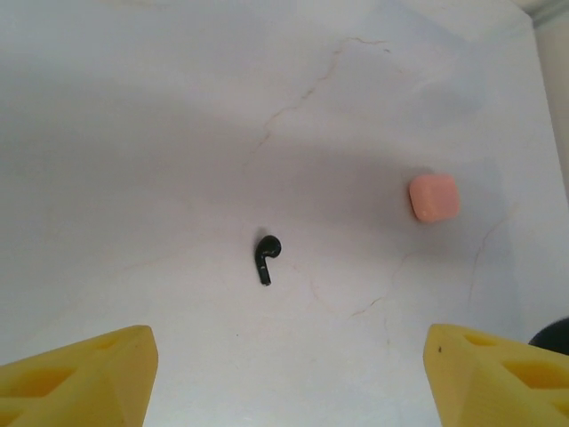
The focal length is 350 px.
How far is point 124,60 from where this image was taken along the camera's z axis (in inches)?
8.18

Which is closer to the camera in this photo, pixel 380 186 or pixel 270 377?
pixel 270 377

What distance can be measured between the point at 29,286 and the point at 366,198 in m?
0.239

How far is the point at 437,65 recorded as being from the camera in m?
0.412

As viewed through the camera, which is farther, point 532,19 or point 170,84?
point 532,19

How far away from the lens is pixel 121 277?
18.5 cm

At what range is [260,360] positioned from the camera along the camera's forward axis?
0.219 m

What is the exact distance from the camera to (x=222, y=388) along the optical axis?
0.666 ft

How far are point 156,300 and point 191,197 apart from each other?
0.208 feet

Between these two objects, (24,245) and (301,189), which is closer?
(24,245)

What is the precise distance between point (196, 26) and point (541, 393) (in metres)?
0.262

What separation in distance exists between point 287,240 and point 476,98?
362 millimetres

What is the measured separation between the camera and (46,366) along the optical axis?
69mm

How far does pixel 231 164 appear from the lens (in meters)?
0.234

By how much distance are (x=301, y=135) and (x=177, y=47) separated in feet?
0.350

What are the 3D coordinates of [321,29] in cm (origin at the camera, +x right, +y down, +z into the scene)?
(3.2, -16.2, 31.0)

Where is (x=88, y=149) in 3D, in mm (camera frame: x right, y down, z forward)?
(-107, -33, 188)

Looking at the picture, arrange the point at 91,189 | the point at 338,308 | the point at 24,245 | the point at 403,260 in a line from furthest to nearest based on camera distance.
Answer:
the point at 403,260 → the point at 338,308 → the point at 91,189 → the point at 24,245

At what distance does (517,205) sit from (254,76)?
0.396 metres

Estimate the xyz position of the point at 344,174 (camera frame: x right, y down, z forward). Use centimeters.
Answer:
(4.9, -3.1, 29.1)

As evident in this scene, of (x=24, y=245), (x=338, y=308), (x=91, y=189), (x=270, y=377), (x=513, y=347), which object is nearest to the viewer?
(x=513, y=347)

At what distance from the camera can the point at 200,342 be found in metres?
0.201

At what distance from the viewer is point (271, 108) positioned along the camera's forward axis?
0.859 ft
